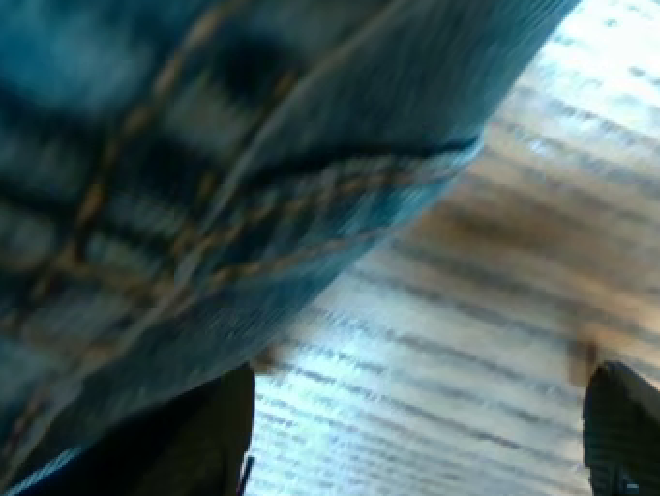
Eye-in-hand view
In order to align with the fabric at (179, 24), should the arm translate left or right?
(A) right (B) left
(B)
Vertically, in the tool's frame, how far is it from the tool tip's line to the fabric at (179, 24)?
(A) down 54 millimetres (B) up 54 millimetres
(B)
